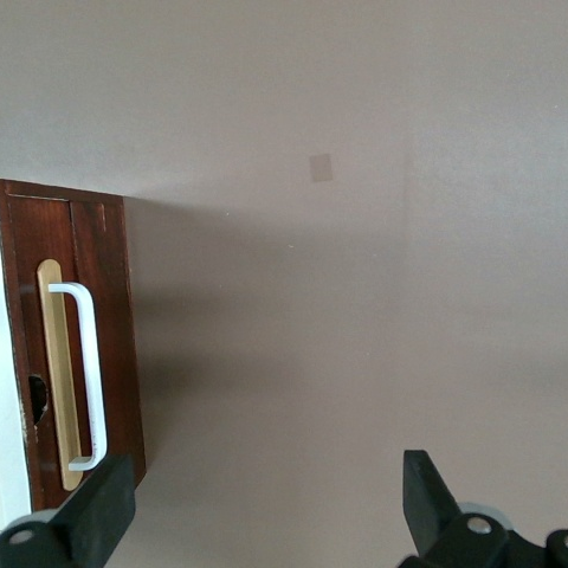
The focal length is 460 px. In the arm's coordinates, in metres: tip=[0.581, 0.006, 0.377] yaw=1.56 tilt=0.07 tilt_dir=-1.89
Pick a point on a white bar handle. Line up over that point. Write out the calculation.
White bar handle: at (90, 368)
Going straight down, the gripper lands at: (307, 288)
Error right in the image ≈ -0.183 m
Error up in the image ≈ -0.048 m
Image right, in the arm's axes = (cos(yaw), sin(yaw)) = (cos(1.56), sin(1.56)) = (0.011, 1.000)
Image up, in the arm's axes = (-sin(yaw), cos(yaw)) = (-1.000, 0.011)
Move = error right · image right + error up · image up = -0.183 · (0.011, 1.000) + (-0.048) · (-1.000, 0.011) = (0.046, -0.184) m
Target = tip + move = (0.581, 0.006) + (0.046, -0.184) = (0.627, -0.178) m
Length of the move = √(0.046² + (-0.184)²) = 0.190 m
Already lined up (within 0.02 m)? 0.190 ≥ 0.02, so no
